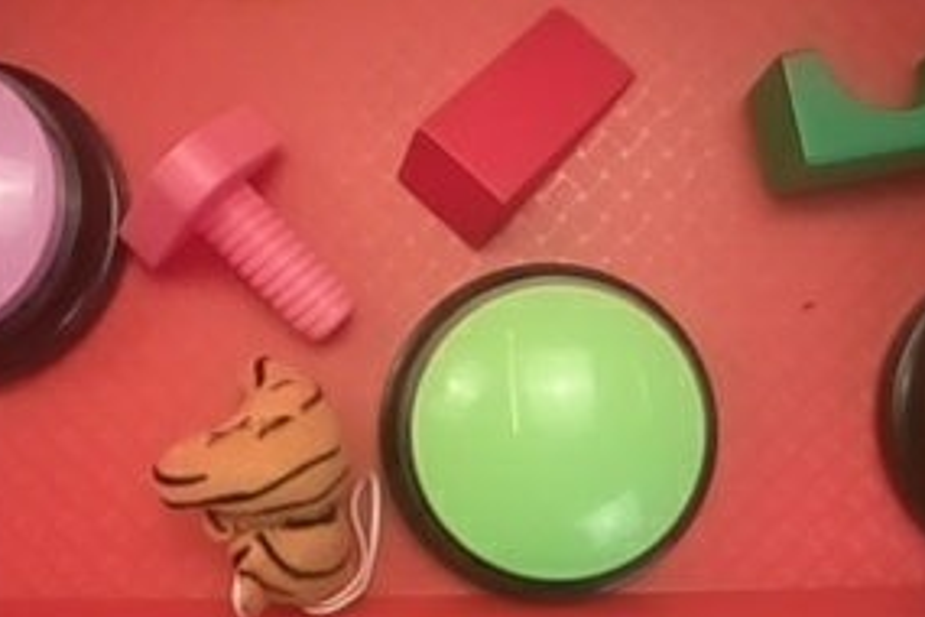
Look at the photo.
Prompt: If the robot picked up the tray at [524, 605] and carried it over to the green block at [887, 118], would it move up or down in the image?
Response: Up.

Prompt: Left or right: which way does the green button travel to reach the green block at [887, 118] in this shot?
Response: Right.

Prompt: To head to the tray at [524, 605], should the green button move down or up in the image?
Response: Down.

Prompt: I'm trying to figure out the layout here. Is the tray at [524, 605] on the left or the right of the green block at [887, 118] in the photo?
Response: Left.

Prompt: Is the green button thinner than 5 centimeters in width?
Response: No.

